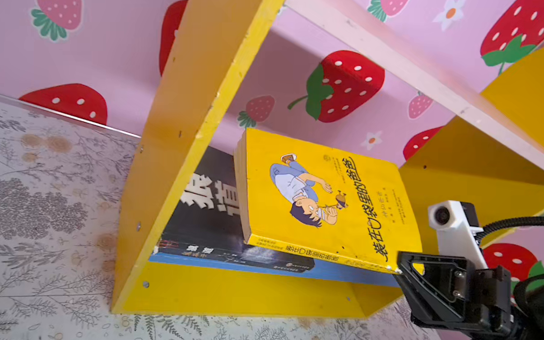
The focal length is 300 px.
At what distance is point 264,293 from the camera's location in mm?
527

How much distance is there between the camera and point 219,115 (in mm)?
216

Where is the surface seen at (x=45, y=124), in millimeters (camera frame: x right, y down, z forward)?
(-414, -77, 514)

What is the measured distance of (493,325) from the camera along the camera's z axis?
316mm

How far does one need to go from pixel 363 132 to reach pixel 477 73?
28.1 centimetres

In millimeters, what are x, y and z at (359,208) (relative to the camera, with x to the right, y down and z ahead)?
(97, 43, 355)

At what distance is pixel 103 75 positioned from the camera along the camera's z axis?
1.826 ft

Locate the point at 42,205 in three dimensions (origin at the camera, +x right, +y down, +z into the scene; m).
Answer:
(-0.345, 0.049, 0.415)

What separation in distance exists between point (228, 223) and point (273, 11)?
0.777 feet

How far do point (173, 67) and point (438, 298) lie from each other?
37.3cm

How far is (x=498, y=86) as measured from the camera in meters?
0.55

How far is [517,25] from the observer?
74.0 cm

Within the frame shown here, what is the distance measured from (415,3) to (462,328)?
1.828 feet

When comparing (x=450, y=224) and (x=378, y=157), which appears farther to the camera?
(x=378, y=157)

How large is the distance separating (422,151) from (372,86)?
20.3cm

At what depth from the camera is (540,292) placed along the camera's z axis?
35.3cm

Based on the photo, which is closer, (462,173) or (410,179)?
(462,173)

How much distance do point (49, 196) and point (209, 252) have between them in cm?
29.5

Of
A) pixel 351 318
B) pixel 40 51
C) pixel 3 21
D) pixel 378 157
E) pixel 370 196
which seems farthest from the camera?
pixel 378 157

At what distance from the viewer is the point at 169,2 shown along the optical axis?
51.9 cm

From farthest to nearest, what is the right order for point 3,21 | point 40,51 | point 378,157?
point 378,157 > point 40,51 > point 3,21

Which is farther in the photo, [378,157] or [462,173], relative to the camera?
[378,157]

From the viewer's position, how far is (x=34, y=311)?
32.6cm
